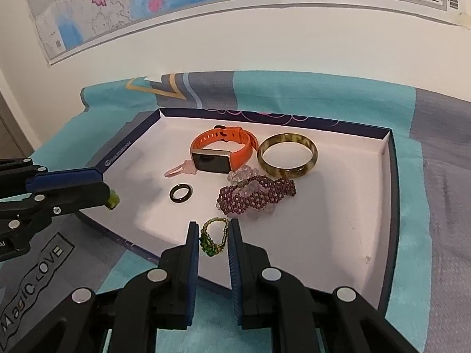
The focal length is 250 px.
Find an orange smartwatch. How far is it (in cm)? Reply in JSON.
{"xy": [217, 161], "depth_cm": 23.9}
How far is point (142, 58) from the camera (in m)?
0.419
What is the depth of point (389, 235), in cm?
13.3
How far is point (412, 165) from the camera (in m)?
0.183
